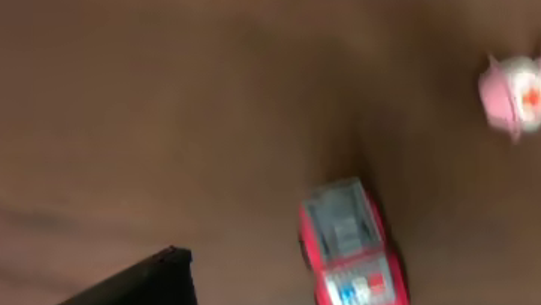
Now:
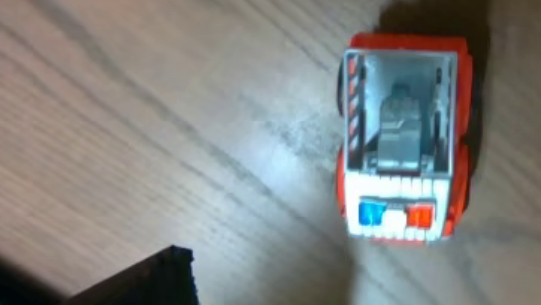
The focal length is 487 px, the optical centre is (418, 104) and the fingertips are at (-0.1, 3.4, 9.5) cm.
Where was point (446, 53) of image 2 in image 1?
[351, 180]
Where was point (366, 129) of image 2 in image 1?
[325, 235]
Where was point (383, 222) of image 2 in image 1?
[354, 288]
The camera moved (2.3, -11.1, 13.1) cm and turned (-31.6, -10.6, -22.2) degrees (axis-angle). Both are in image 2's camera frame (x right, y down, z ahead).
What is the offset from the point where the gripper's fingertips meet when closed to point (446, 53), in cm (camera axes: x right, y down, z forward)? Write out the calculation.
Same point in image 1: (351, 180)
Lens distortion: small
Corrected for the turn = (351, 180) rotated by (31.6, 10.6, 22.2) degrees = (470, -109)
Parallax in y = -109 - 53 = -162 px
Pixels from centre = -109 - 104 = -213 px
Depth = (focal length × move down - pixels from centre × move ahead) / parallax = (487 × (-11.1) - (-213) × 13.1) / (-162) = (-5405.7 - (-2790.3)) / (-162) = -2615.4 / (-162) = 16.1 cm
Right of the camera = (x - centre x) × depth / focal length = (446 - 418) × 16.1 / 487 = 0.9 cm
Down from the camera = (y - centre y) × depth / focal length = (53 - 104) × 16.1 / 487 = -1.7 cm
Offset = (right, down, depth) - fingertips = (0.9, -1.7, 16.1) - (-0.1, 3.4, 9.5) = (1.0, -5.1, 6.6) cm
Is that point where the fingertips would close? no
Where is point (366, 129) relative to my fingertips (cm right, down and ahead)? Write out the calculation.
Same point in image 1: (325, 235)
Lens distortion: small
Corrected for the turn = (325, 235) rotated by (31.6, 10.6, 22.2) degrees = (426, -62)
Parallax in y = -62 - 129 = -191 px
Pixels from centre = -62 - 104 = -166 px
Depth = (focal length × move down - pixels from centre × move ahead) / parallax = (487 × (-11.1) - (-166) × 13.1) / (-191) = (-5405.7 - (-2174.6)) / (-191) = -3231.1 / (-191) = 16.9 cm
Right of the camera = (x - centre x) × depth / focal length = (366 - 418) × 16.9 / 487 = -1.8 cm
Down from the camera = (y - centre y) × depth / focal length = (129 - 104) × 16.9 / 487 = 0.9 cm
Offset = (right, down, depth) - fingertips = (-1.8, 0.9, 16.9) - (-0.1, 3.4, 9.5) = (-1.7, -2.5, 7.4) cm
Is that point where the fingertips would close? no
